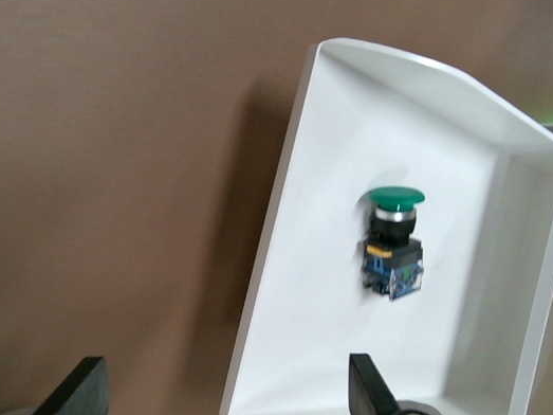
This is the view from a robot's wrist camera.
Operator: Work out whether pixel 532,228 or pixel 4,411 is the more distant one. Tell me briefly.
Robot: The farther one is pixel 532,228.
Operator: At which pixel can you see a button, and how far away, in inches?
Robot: 397,241, 12.0 inches
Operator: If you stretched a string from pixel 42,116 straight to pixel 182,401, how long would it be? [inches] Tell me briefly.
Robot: Around 9.6 inches, point to point.
